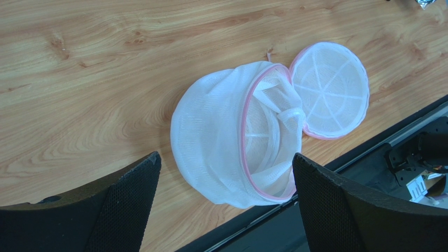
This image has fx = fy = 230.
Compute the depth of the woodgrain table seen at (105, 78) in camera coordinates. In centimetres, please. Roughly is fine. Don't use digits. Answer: twenty-eight centimetres
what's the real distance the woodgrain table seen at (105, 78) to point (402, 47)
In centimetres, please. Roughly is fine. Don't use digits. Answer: fifty-five centimetres
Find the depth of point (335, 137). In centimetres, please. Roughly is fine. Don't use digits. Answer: thirty-seven centimetres
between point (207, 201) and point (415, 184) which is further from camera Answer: point (415, 184)
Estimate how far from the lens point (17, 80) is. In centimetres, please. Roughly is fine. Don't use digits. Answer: twenty-five centimetres
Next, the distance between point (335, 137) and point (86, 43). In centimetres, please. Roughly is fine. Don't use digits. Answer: thirty-eight centimetres
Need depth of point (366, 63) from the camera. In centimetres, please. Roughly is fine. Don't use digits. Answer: forty-three centimetres
